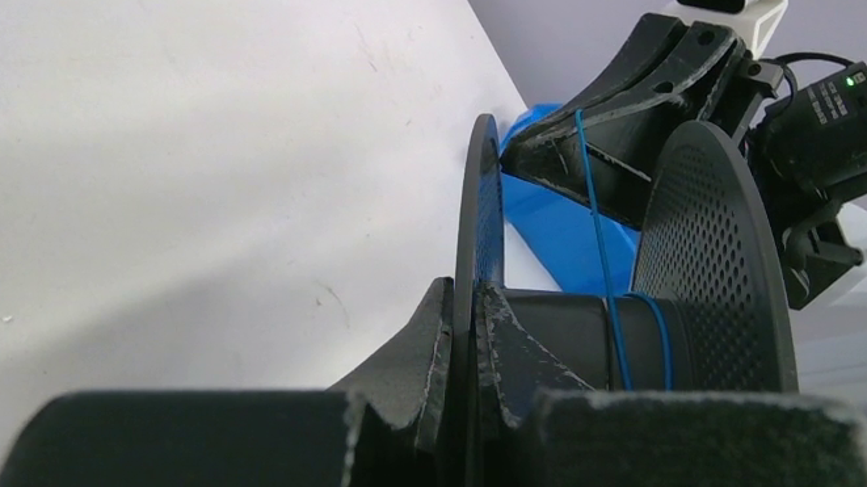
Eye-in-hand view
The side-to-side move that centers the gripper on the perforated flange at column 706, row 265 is 67 mm right.
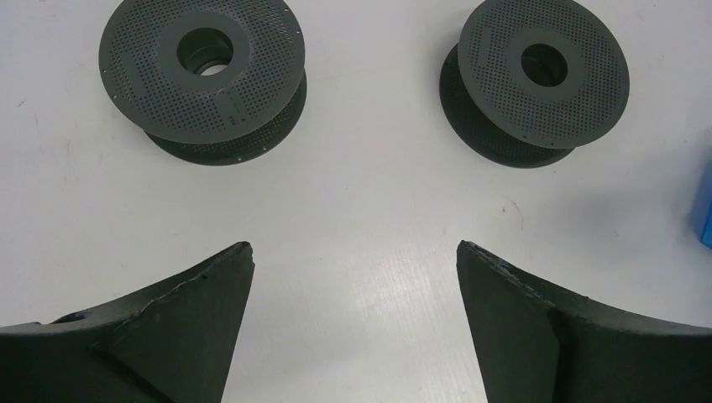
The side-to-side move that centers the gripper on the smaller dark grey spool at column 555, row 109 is 209 mm right.
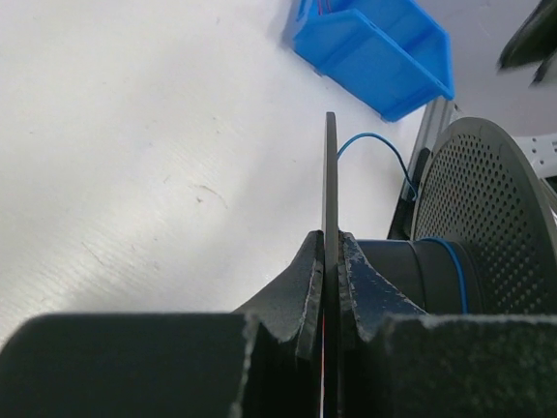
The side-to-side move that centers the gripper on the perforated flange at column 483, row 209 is 65 mm right.
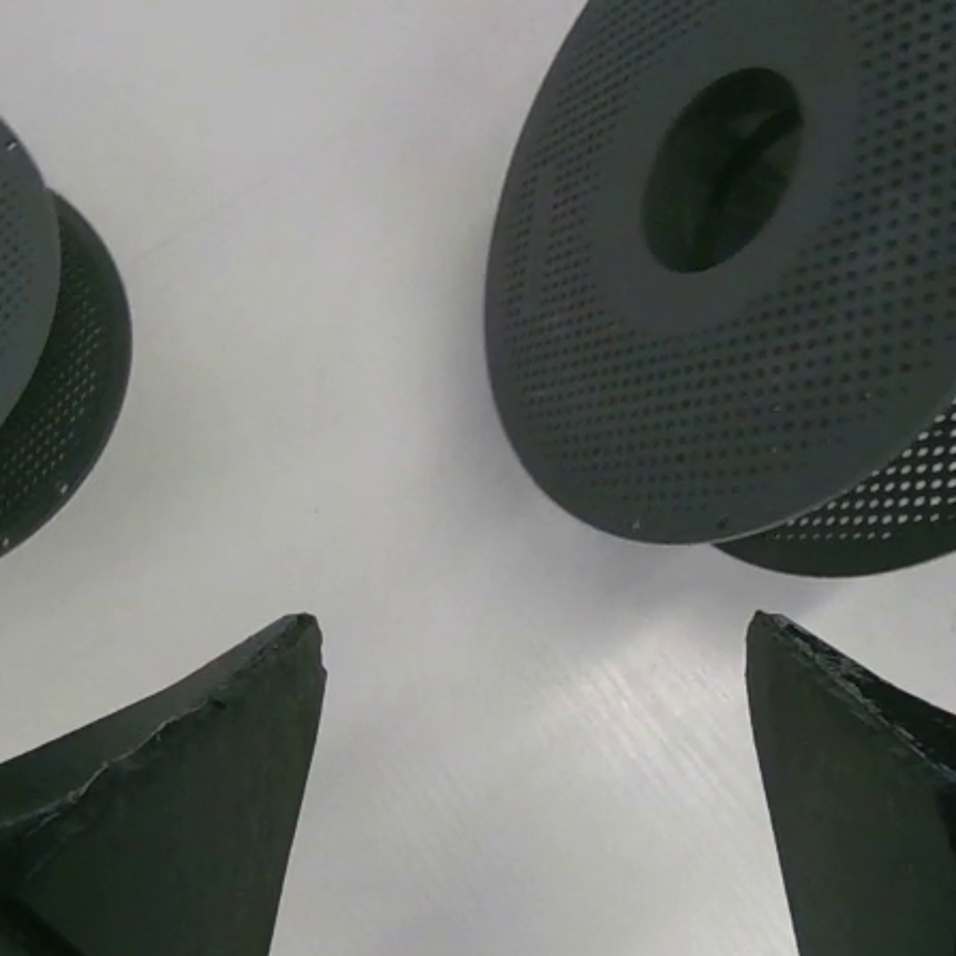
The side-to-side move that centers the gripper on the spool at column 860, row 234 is 71 mm right.
